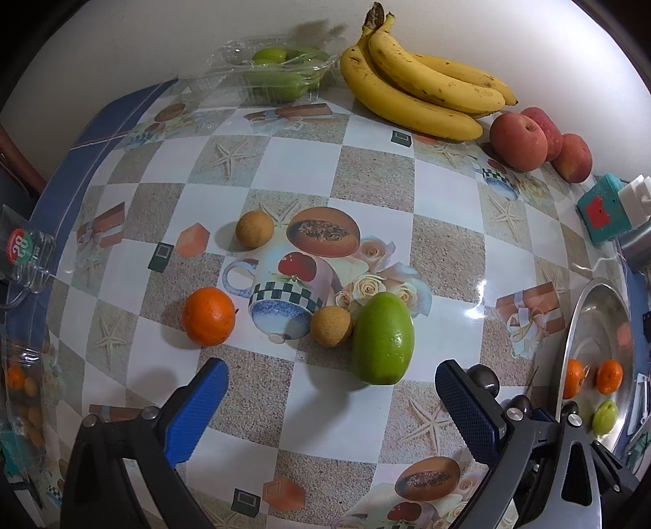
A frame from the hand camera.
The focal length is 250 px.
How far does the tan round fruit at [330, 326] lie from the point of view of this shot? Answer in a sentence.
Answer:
The range from the camera to the tan round fruit at [330, 326] is 14.0 cm.
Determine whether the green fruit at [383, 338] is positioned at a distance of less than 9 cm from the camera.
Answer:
no
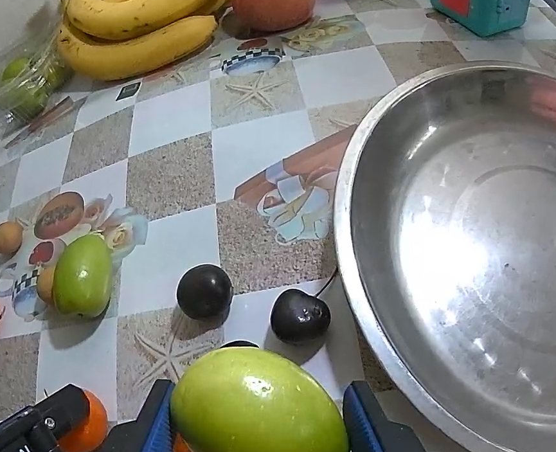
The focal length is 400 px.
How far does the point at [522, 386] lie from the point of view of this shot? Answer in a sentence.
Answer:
The range from the camera to the point at [522, 386] is 14.9 cm.
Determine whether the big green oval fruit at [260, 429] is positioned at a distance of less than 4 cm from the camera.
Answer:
no
